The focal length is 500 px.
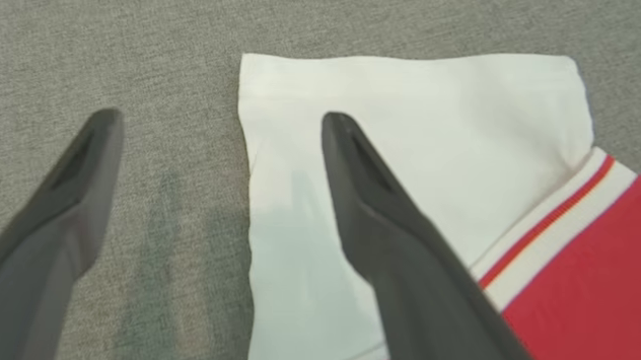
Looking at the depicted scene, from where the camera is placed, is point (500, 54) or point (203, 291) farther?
point (500, 54)

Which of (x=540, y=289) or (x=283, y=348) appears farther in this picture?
(x=540, y=289)

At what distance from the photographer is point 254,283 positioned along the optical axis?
0.177 m

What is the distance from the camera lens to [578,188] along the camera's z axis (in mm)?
206

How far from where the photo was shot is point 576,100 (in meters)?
0.212

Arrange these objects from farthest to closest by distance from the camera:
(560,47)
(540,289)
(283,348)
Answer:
1. (560,47)
2. (540,289)
3. (283,348)

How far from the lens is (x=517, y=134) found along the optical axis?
0.211m

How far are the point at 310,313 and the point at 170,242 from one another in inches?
2.14

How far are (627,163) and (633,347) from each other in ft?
0.227

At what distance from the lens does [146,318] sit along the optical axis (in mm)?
173

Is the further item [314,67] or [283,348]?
[314,67]

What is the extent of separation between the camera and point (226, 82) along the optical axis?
7.80 inches

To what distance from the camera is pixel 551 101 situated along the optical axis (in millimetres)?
210

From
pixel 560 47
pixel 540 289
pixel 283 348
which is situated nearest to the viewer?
pixel 283 348

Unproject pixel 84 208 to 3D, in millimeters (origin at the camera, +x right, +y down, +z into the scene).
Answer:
(-36, 5, 73)

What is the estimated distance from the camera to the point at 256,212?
7.19 inches

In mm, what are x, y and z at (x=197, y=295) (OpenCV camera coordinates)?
(-43, 41, 178)

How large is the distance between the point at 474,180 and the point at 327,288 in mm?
71

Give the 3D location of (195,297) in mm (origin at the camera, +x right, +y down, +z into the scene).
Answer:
(-44, 42, 178)

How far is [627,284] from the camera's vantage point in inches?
8.30

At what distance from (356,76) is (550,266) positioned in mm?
97

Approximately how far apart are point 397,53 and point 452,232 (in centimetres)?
7.6

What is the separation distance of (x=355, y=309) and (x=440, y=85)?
0.312ft
